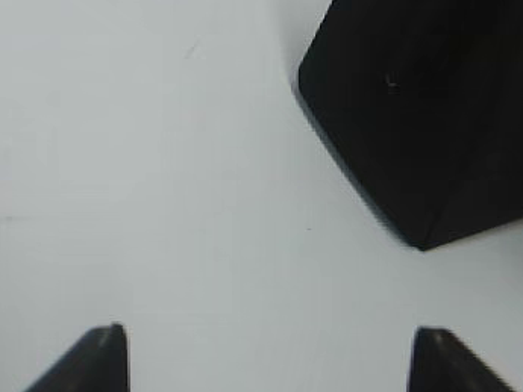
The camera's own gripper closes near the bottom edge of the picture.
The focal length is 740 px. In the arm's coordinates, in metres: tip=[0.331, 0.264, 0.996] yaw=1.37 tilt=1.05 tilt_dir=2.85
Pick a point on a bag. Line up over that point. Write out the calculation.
Bag: pixel (482, 67)
Where the gripper would land: below the picture
Error right in the picture ≈ 0.117 m
Error up in the picture ≈ 0.211 m
Picture right, in the arm's axes = (cos(yaw), sin(yaw)) = (cos(1.37), sin(1.37)) = (0.199, 0.980)
Picture up, in the arm's axes = (-sin(yaw), cos(yaw)) = (-0.980, 0.199)
Move = error right × picture right + error up × picture up = 0.117 × (0.199, 0.980) + 0.211 × (-0.980, 0.199) = (-0.183, 0.157) m
Goal = tip + move = (0.331, 0.264) + (-0.183, 0.157) = (0.148, 0.421) m
Length of the move = √((-0.183)² + 0.157²) = 0.241 m
Lined up before the move (within 0.02 m)? 0.241 ≥ 0.02, so no
